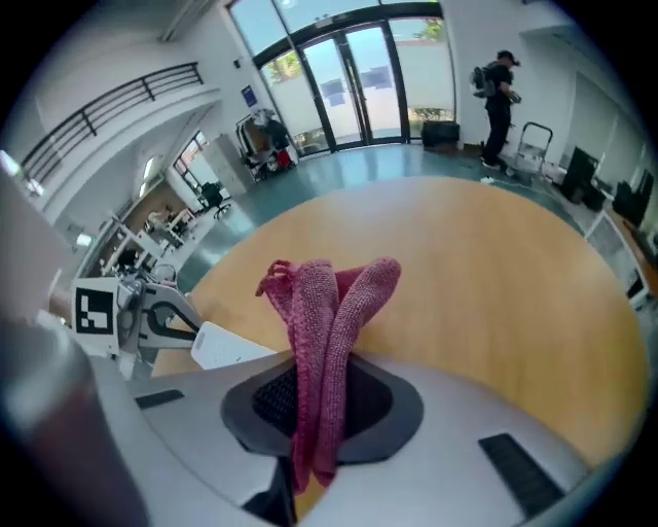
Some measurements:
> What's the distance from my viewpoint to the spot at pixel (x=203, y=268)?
206.2 cm
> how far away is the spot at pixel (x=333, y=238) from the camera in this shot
24.0 cm
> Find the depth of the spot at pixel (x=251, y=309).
21.3 cm
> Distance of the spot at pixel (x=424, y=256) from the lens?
17.1 cm
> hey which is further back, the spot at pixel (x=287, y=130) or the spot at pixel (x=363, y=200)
the spot at pixel (x=287, y=130)
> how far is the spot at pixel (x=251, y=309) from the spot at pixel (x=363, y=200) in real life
26.6 cm
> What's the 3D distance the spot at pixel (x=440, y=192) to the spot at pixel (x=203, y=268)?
279.0 cm
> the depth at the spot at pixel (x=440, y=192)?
22.4 cm
